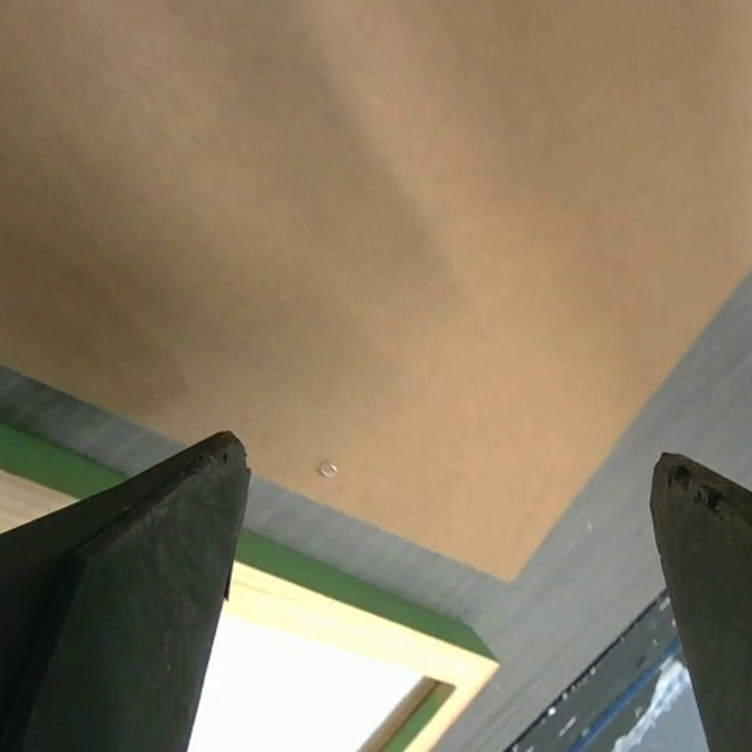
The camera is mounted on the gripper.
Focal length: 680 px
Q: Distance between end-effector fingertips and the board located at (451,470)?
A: about 81 mm
